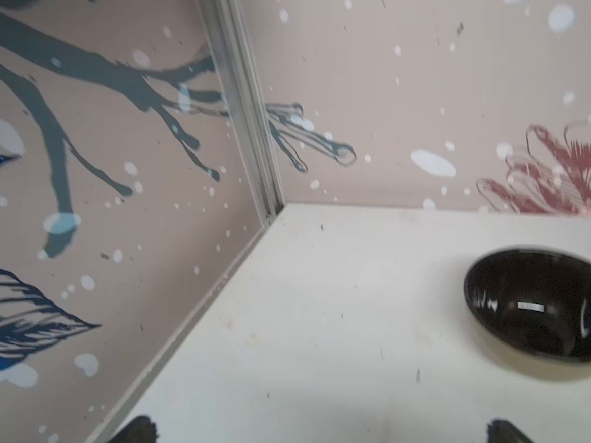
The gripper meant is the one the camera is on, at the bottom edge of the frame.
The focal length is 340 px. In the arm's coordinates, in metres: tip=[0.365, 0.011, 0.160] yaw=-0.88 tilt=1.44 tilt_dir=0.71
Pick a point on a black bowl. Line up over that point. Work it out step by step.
Black bowl: pixel (553, 311)
Going straight down, the gripper lands: below the image
Gap right in the image: about 0.173 m
Gap up in the image: about 0.153 m
Image right, in the arm's axes = (cos(yaw), sin(yaw)) = (cos(-0.88), sin(-0.88)) = (0.637, -0.771)
Image up, in the arm's axes = (-sin(yaw), cos(yaw)) = (0.771, 0.637)
Move = gap right * image right + gap up * image up = 0.173 * (0.637, -0.771) + 0.153 * (0.771, 0.637) = (0.228, -0.036) m
New position = tip + move = (0.365, 0.011) + (0.228, -0.036) = (0.593, -0.025) m
Distance to move = sqrt(0.228^2 + (-0.036)^2) = 0.231 m
Lined up before the move (within 0.02 m)? 0.231 >= 0.02, so no
